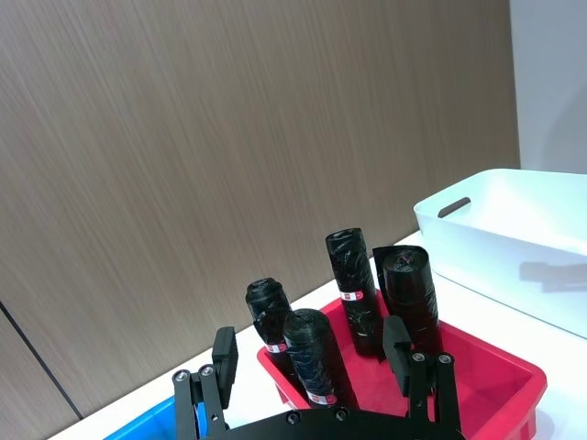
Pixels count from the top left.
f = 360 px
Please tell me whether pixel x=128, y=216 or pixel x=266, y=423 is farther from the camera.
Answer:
pixel x=128, y=216
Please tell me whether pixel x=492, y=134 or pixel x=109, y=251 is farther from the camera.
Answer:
pixel x=492, y=134
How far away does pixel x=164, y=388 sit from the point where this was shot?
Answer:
21.0 in
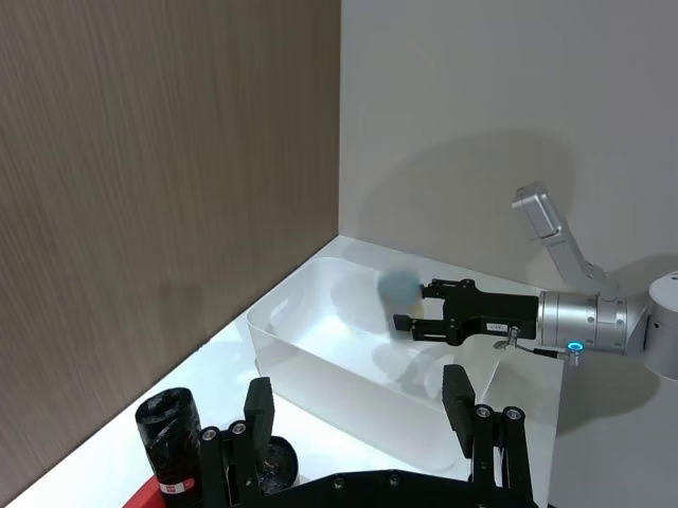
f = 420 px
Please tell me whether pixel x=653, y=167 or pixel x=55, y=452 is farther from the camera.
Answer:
pixel x=653, y=167
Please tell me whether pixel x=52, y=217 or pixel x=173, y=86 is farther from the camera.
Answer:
pixel x=173, y=86
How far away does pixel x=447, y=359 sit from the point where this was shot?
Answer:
24.2 in
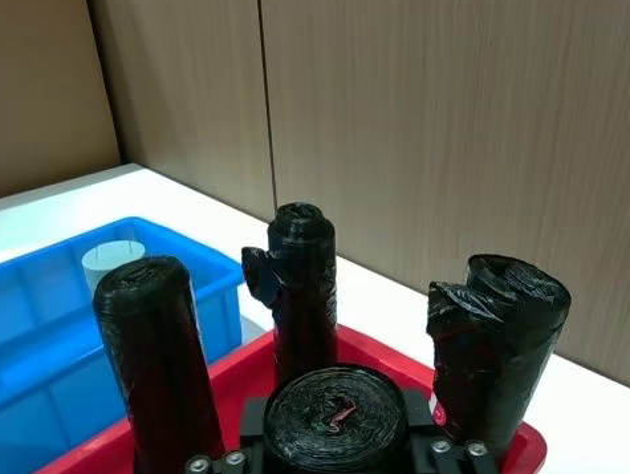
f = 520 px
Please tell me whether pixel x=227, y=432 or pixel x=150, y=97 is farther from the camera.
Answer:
pixel x=150, y=97
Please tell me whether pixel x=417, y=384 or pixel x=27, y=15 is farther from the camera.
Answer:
pixel x=27, y=15
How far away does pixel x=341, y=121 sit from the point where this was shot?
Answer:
20.5 in
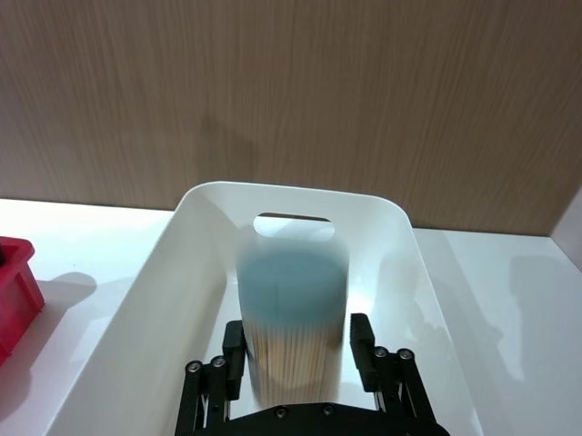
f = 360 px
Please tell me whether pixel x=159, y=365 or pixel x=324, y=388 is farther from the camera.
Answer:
pixel x=159, y=365
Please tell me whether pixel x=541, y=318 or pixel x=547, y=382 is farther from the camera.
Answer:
pixel x=541, y=318
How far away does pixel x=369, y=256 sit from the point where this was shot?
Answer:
13.9 in
